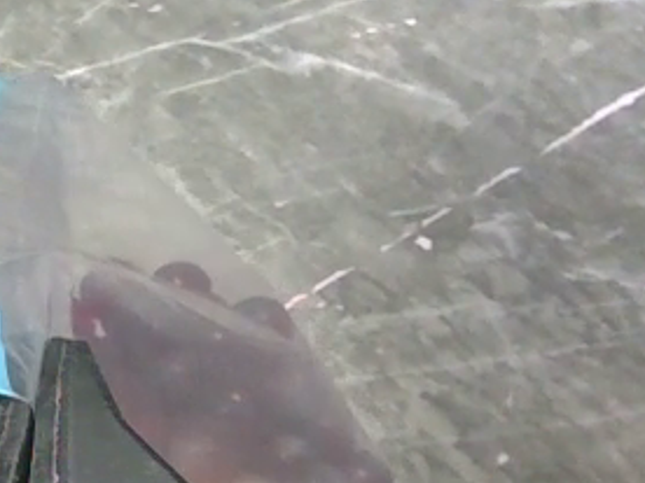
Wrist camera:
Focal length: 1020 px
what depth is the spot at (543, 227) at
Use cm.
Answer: 54.4 cm
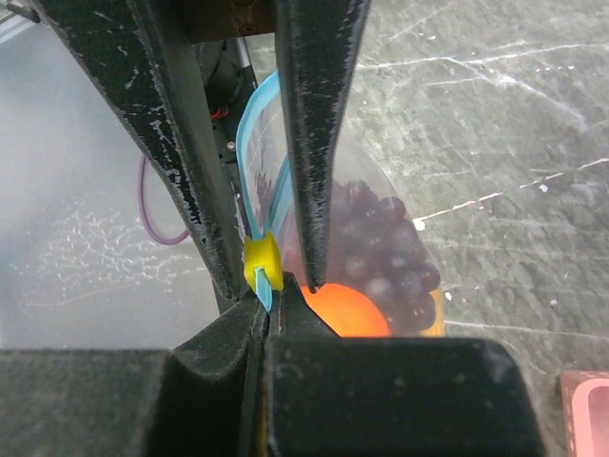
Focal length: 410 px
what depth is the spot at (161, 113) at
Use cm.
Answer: 8.2 cm
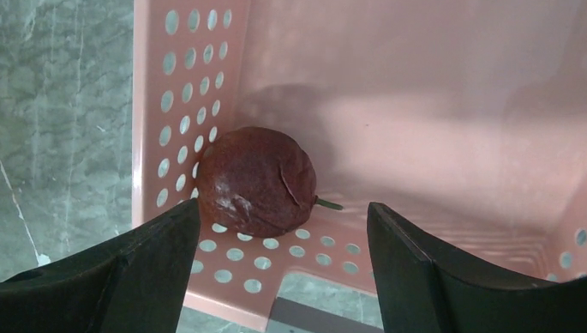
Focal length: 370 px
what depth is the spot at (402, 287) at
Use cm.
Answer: 9.9 cm
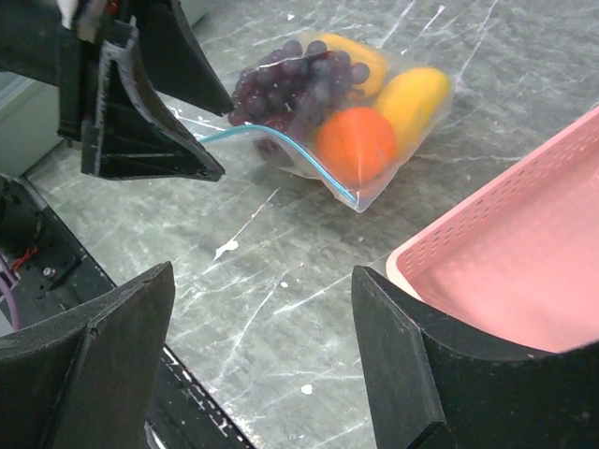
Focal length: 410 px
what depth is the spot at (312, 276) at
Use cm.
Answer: 43.3 cm
